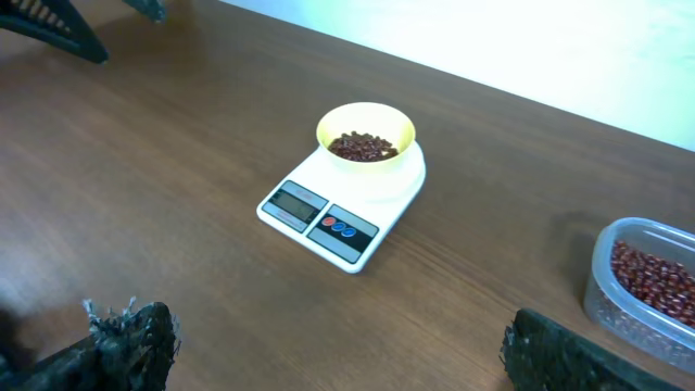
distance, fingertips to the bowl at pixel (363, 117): 413 millimeters
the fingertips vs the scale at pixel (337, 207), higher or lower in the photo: lower
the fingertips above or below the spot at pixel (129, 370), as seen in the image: above
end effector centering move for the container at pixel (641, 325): right 265 millimeters, down 165 millimeters
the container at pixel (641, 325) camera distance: 313 millimeters
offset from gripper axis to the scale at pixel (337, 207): left 11 millimeters, down 123 millimeters
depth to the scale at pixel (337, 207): 434 millimeters
